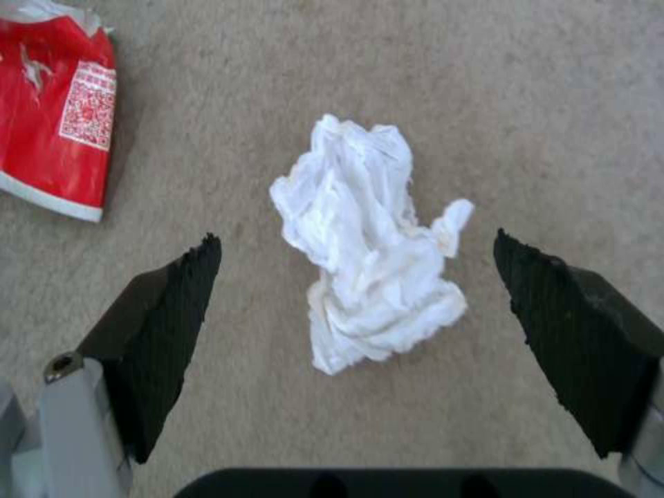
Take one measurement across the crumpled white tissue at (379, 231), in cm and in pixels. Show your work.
Actual size ≈ 9.5 cm
Edges: (300, 252), (473, 208)
Size in the image = √((473 - 300)² + (252 - 208)²) = 179 px
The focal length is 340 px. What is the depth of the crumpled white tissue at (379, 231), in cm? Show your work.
Distance = focal length × actual size / size in the image = 340 × 9.5 / 179 = 18.0 cm
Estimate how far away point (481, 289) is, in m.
0.188
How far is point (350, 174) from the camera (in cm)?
18.2
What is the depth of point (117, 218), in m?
0.200
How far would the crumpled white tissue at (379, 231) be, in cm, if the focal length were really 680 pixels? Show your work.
Distance = focal length × actual size / size in the image = 680 × 9.5 / 179 = 36.1 cm
